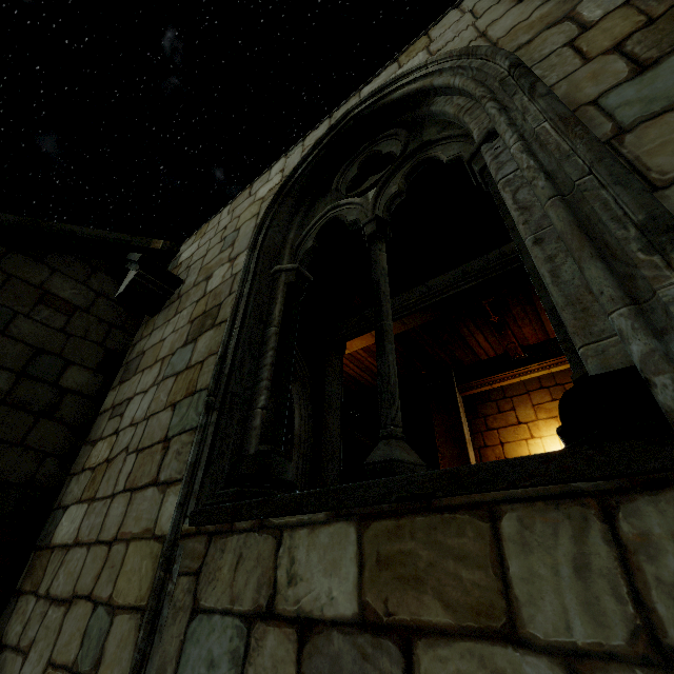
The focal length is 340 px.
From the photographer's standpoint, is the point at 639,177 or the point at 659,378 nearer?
the point at 659,378

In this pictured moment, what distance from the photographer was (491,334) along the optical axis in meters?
7.80

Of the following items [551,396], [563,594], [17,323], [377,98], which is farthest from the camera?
[551,396]

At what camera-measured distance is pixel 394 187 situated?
3059 mm

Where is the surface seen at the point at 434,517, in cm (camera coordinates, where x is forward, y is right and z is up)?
(121, 35, -65)

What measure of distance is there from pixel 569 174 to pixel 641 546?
4.93 ft

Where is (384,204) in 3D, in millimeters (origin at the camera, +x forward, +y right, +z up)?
(3006, 427, 1179)

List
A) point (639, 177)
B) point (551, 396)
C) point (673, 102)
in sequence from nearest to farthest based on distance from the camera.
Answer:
1. point (639, 177)
2. point (673, 102)
3. point (551, 396)

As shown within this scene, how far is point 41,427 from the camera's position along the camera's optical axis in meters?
3.77

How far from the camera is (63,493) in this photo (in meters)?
3.62

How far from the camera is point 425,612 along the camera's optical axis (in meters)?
1.09

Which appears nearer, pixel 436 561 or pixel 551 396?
pixel 436 561

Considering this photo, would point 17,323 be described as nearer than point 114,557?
No

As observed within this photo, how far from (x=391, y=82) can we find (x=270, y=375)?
3.22 metres

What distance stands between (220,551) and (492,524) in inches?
56.1

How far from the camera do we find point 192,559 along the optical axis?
6.20 ft

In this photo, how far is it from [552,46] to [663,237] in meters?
1.83

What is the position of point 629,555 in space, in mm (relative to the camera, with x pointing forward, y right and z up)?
(876, 760, -568)

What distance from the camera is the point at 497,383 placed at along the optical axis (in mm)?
8273

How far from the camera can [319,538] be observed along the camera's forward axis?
1.46 m

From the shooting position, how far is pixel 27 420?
370 cm

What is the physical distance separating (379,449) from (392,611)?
0.70 m

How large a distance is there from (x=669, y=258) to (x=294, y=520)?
179 cm
